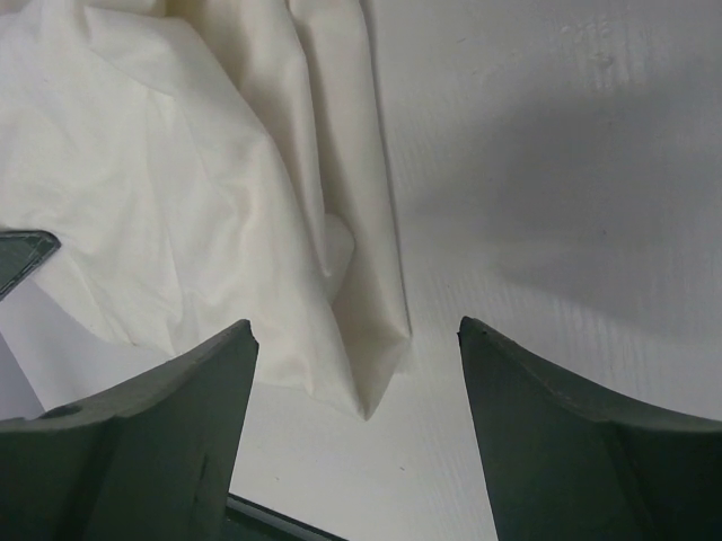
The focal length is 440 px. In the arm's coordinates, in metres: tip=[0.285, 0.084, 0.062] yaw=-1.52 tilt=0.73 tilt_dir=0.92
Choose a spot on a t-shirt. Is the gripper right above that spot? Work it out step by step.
T-shirt: at (367, 389)
Going straight down, the gripper lands at: (423, 278)
Gap right in the picture ≈ -0.014 m
Gap up in the picture ≈ -0.049 m
Picture right, in the arm's axes = (cos(yaw), sin(yaw)) = (cos(-1.52), sin(-1.52)) = (0.051, -0.999)
Picture up, in the arm's axes = (-sin(yaw), cos(yaw)) = (0.999, 0.051)
Move = gap right × picture right + gap up × picture up = -0.014 × (0.051, -0.999) + (-0.049) × (0.999, 0.051) = (-0.050, 0.011) m
New position = tip + move = (0.285, 0.084) + (-0.050, 0.011) = (0.235, 0.095) m
Length of the move = √((-0.050)² + 0.011²) = 0.051 m
Lined up (within 0.02 m)? 0.051 ≥ 0.02, so no
